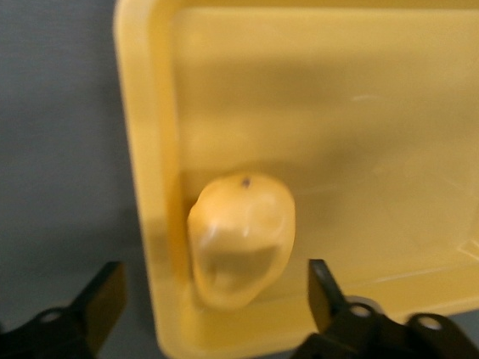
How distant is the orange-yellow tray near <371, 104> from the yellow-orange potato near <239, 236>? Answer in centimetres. 12.1
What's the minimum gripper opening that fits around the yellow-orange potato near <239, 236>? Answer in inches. 2.6
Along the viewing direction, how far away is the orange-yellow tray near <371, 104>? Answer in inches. 8.5
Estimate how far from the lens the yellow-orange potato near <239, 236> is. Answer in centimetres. 19.7
